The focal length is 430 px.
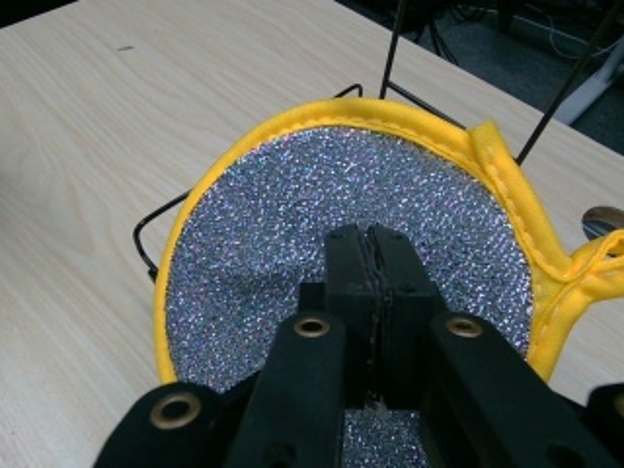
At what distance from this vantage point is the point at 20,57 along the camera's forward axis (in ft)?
1.336

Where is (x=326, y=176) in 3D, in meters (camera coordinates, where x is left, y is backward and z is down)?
(-0.005, -0.128, -0.017)

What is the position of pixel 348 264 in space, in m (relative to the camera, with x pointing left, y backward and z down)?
(-0.008, -0.090, 0.006)

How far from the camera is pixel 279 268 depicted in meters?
0.126

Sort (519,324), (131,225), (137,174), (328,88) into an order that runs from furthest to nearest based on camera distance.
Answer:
1. (328,88)
2. (137,174)
3. (131,225)
4. (519,324)

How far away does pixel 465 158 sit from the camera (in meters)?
0.123

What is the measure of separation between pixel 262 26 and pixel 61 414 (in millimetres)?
391

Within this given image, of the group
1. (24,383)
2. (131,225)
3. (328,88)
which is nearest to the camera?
(24,383)

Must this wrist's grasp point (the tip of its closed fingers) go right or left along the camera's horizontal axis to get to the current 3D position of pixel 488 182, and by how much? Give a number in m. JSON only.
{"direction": "right", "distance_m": 0.038}

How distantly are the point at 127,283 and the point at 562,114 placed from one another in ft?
4.726

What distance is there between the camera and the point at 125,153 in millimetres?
339

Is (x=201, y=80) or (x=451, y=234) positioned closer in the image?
(x=451, y=234)

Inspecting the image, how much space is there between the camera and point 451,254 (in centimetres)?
11.7

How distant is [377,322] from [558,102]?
0.201 metres

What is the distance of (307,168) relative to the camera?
5.10 inches

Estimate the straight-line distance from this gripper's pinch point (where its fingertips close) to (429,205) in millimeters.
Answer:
27

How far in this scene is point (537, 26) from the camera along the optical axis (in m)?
1.645

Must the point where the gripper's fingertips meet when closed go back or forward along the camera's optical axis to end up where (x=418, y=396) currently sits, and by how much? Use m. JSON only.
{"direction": "back", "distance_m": 0.034}

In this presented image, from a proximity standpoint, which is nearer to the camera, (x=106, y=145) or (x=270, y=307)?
(x=270, y=307)

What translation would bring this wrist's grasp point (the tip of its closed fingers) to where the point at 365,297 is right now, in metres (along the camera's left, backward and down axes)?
(0.002, 0.033, 0.005)

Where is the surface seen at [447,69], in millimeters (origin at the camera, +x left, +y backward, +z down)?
(-134, -415, -163)

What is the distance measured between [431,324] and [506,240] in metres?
0.054

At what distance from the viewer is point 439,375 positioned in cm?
6.6

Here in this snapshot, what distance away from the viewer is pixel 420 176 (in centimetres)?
12.2

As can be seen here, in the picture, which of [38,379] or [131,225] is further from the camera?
[131,225]

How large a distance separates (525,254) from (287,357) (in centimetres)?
8.3

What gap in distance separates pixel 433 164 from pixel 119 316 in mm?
219
